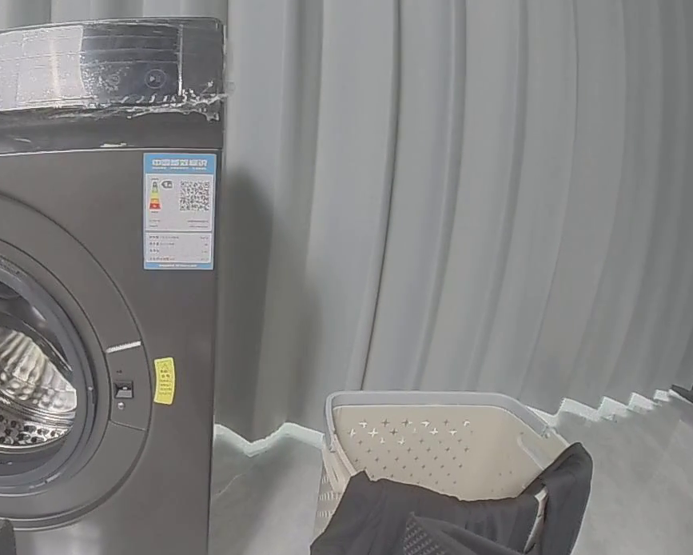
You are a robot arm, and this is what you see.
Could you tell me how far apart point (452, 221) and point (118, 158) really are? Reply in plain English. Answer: Around 92.7 centimetres, point to point.
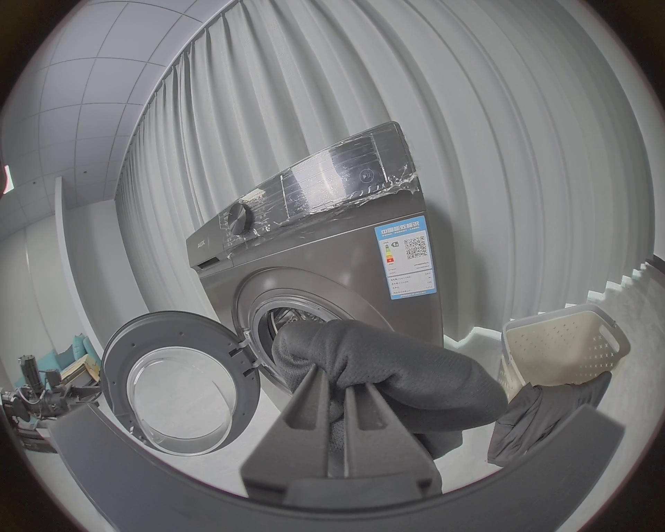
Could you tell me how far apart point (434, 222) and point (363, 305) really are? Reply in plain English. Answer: Around 60.6 centimetres, point to point.
